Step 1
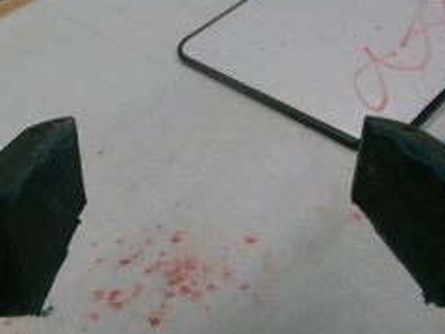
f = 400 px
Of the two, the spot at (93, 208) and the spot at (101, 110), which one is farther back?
The spot at (101, 110).
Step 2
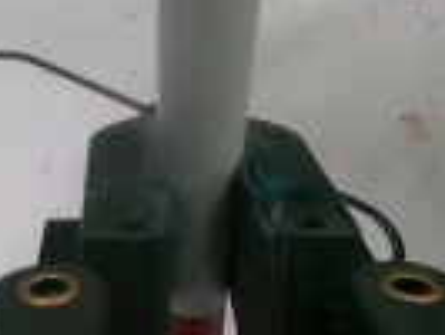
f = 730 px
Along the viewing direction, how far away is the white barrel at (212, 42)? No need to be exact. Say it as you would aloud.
Eight centimetres.
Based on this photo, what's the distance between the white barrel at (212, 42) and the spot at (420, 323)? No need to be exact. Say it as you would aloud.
Four centimetres.
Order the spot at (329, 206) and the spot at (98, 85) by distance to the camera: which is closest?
The spot at (329, 206).
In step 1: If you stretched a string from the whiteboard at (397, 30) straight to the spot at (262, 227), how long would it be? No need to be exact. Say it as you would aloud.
Fifteen centimetres.
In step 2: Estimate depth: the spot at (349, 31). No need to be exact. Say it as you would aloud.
Thirty-one centimetres.
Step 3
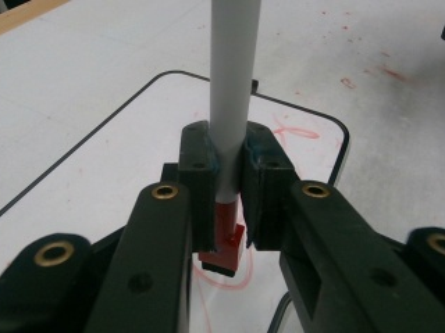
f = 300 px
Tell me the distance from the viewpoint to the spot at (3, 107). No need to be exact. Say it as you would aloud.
Twenty-three centimetres.
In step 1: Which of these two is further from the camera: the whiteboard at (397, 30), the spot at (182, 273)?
The whiteboard at (397, 30).
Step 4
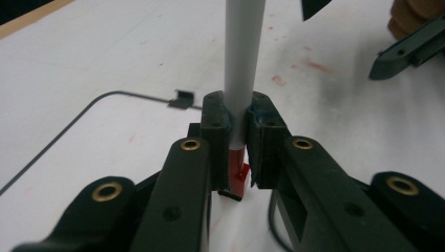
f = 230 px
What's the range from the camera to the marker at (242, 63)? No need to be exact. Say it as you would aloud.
Eight centimetres.
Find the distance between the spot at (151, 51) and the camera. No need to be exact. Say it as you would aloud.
Twenty-five centimetres.
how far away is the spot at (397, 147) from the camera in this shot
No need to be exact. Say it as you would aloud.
Fifteen centimetres.
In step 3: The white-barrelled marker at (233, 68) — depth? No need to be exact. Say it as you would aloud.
Eight centimetres.
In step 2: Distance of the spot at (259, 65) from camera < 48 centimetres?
Yes.
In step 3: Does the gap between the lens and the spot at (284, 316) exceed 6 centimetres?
Yes.
